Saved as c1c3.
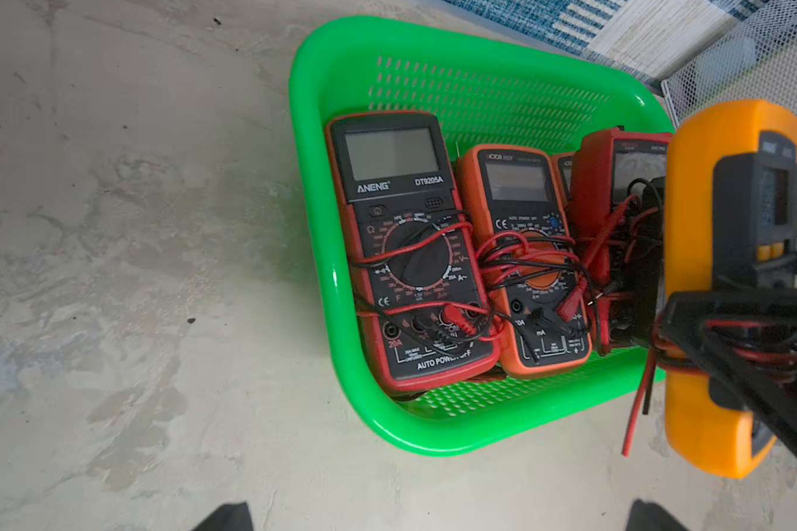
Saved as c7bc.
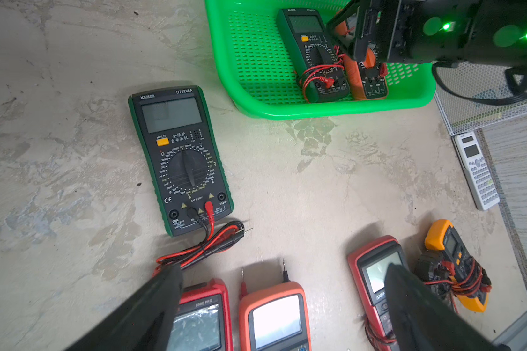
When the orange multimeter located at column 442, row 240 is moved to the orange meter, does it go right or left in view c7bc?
left
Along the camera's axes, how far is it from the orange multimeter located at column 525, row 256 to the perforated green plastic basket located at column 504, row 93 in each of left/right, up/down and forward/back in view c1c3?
left by 0.2 inches; up by 5.3 inches; forward by 2.1 inches
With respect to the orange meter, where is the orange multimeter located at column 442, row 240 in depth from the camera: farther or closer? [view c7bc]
farther
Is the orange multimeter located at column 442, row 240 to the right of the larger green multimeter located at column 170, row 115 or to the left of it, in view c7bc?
right
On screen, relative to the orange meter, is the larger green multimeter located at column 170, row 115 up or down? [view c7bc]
up
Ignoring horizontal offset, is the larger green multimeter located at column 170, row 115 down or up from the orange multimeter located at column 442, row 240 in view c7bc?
up
